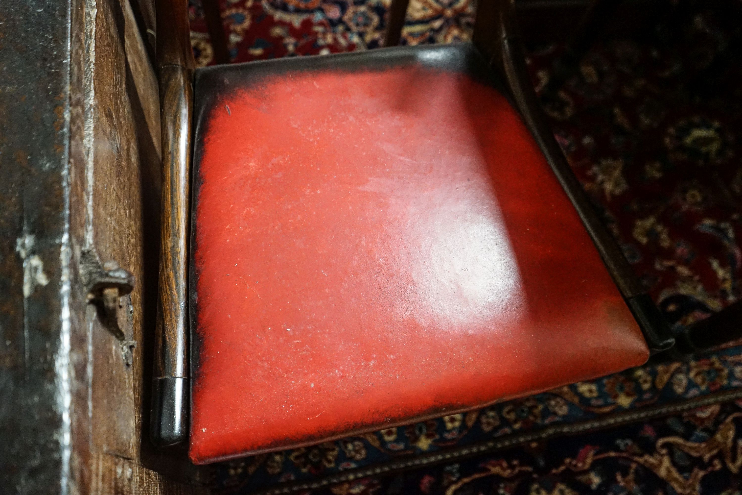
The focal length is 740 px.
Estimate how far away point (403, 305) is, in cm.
69.9
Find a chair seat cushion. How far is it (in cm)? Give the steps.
Pixel: (378, 251)
Endpoints: (193, 222), (616, 288)
Apparent span = √((616 - 193)² + (288 - 222)²) = 428 px
Real span ≈ 42.0 cm
Depth = focal length · real span / apparent span = 740 · 42.0 / 428 = 72.6 cm
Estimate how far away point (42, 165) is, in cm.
52.2
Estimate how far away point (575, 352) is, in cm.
70.5
